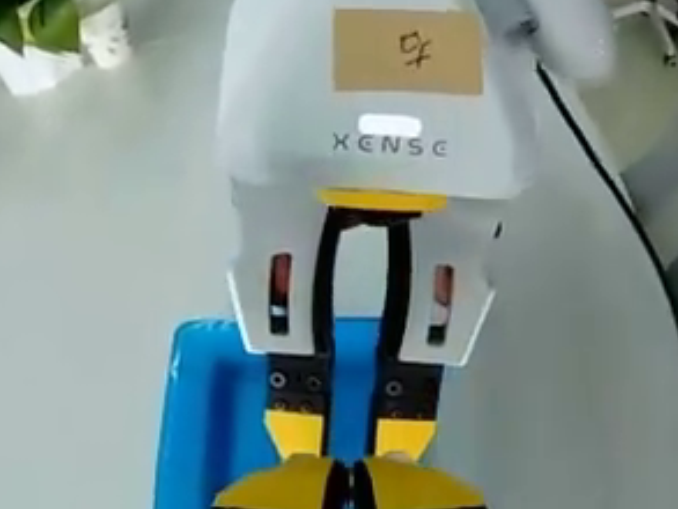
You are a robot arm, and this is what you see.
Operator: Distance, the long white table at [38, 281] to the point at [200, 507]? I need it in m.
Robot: 0.235 metres
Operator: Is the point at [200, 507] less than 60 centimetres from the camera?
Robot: Yes
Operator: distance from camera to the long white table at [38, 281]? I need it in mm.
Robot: 353 millimetres
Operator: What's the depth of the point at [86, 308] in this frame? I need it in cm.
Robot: 33.7 centimetres
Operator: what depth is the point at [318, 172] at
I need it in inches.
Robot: 3.2 inches
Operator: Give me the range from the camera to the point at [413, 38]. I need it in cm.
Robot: 7.5 centimetres
